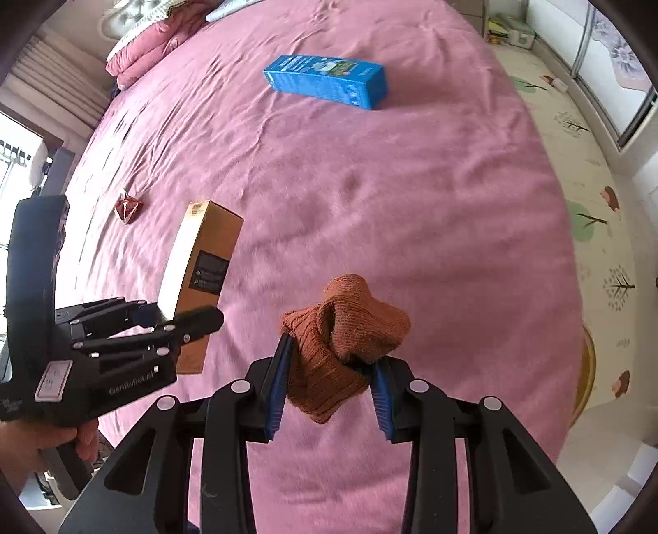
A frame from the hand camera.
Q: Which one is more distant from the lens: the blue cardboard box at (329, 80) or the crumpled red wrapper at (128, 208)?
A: the crumpled red wrapper
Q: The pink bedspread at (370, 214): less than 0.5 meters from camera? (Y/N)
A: Y
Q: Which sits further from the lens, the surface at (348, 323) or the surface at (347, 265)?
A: the surface at (347, 265)
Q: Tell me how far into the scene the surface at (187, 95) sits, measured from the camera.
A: ~0.422 meters
